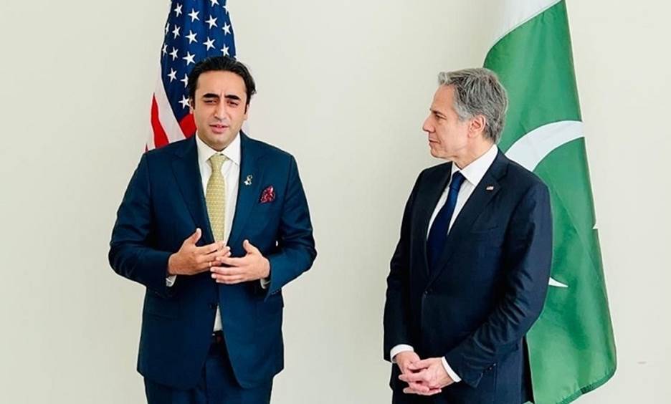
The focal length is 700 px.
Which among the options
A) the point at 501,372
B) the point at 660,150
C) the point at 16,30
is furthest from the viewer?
the point at 16,30

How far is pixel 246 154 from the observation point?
1960 mm

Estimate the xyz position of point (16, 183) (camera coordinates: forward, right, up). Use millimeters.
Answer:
(2857, -1311, 75)

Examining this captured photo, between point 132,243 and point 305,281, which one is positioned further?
point 305,281

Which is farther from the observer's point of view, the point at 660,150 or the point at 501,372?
the point at 660,150

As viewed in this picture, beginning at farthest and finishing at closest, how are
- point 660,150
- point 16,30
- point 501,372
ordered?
point 16,30
point 660,150
point 501,372

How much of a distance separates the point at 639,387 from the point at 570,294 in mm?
557

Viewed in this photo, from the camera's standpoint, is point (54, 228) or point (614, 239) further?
point (54, 228)

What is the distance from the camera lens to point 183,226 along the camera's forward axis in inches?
74.9

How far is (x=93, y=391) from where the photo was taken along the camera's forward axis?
9.63 ft

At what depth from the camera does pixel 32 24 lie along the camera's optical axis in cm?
279

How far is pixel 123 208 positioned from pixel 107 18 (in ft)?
3.82

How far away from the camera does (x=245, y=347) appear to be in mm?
1923

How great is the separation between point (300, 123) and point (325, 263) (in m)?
0.56

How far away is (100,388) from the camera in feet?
9.62

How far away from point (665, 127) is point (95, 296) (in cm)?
227

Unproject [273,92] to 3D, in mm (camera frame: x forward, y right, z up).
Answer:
(2701, -241, 427)

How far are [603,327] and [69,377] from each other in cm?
212

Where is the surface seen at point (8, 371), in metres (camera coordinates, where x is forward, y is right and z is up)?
(2.95, -1.38, -0.72)

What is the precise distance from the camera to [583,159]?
2.20 m

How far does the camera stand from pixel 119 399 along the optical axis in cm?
293

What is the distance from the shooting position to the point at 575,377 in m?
2.21

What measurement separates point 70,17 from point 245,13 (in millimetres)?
710
